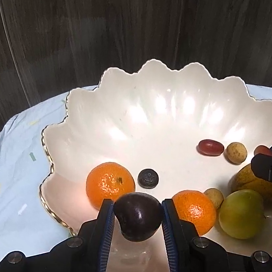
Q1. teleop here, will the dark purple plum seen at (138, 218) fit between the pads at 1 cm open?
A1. No.

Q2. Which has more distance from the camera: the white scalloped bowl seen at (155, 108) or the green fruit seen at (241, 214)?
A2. The white scalloped bowl.

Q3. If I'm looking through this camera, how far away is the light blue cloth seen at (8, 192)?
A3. Approximately 19.6 cm.

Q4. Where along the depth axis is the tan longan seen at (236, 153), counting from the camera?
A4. Approximately 21.6 cm.

